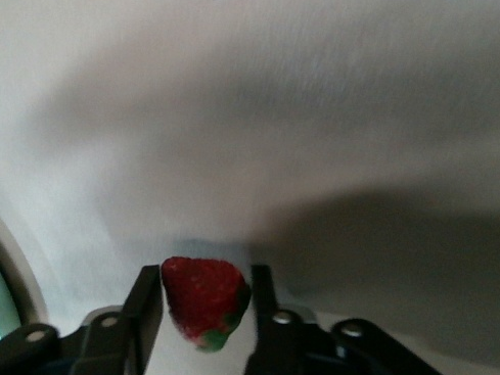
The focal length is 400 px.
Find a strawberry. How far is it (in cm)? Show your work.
Position in the image: (207, 291)
Opposite edges: (206, 259), (206, 350)
Size in pixels = 350 - 259 = 91 px
True size: about 3.3 cm
Distance from the camera = focal length * true size / size in pixels = 400 * 3.3 / 91 = 14.5 cm
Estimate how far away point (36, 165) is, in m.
0.257
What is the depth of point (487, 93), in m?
0.093
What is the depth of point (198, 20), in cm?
13.8
